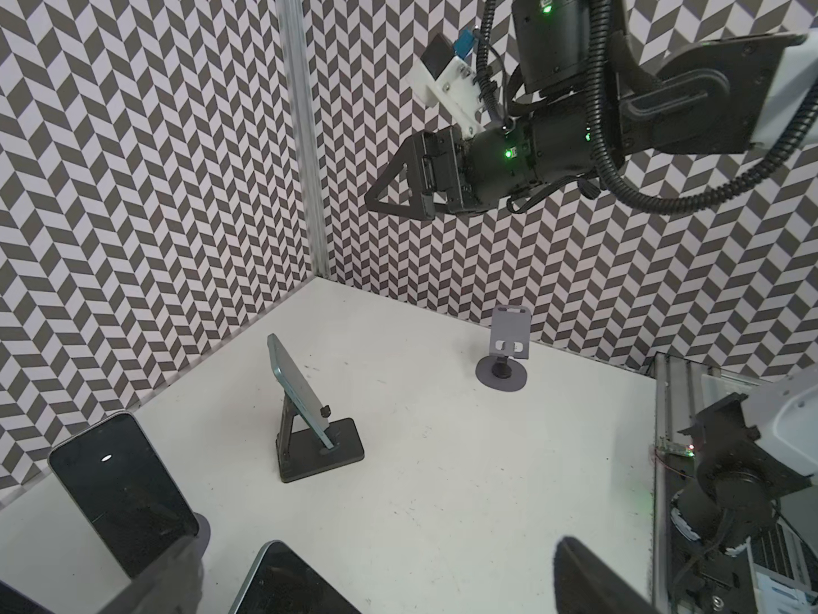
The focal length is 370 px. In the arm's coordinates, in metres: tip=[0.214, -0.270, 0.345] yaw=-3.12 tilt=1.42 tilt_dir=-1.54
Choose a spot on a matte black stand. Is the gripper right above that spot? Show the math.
Matte black stand: pixel (304, 457)
Where the gripper would land: below the image
Error right in the image ~ -0.099 m
Error up in the image ~ 0.281 m
Image right, in the arm's axes = (cos(yaw), sin(yaw)) = (cos(-3.12), sin(-3.12)) = (-1.000, -0.022)
Image up, in the arm's axes = (-sin(yaw), cos(yaw)) = (0.022, -1.000)
Move = error right * image right + error up * image up = -0.099 * (-1.000, -0.022) + 0.281 * (0.022, -1.000) = (0.105, -0.279) m
New position = tip + move = (0.214, -0.270) + (0.105, -0.279) = (0.319, -0.549) m
Length of the move = sqrt(0.105**2 + (-0.279)**2) = 0.298 m
Lined up (within 0.02 m)? 0.298 >= 0.02, so no
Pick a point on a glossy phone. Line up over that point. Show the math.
Glossy phone: pixel (109, 469)
Where the gripper would land: below the image
Error right in the image ~ -0.251 m
Error up in the image ~ 0.177 m
Image right, in the arm's axes = (cos(yaw), sin(yaw)) = (cos(-3.12), sin(-3.12)) = (-1.000, -0.022)
Image up, in the arm's axes = (-sin(yaw), cos(yaw)) = (0.022, -1.000)
Move = error right * image right + error up * image up = -0.251 * (-1.000, -0.022) + 0.177 * (0.022, -1.000) = (0.255, -0.171) m
New position = tip + move = (0.214, -0.270) + (0.255, -0.171) = (0.469, -0.441) m
Length of the move = sqrt(0.255**2 + (-0.171)**2) = 0.307 m
Lined up already (within 0.02 m)? 0.307 >= 0.02, so no
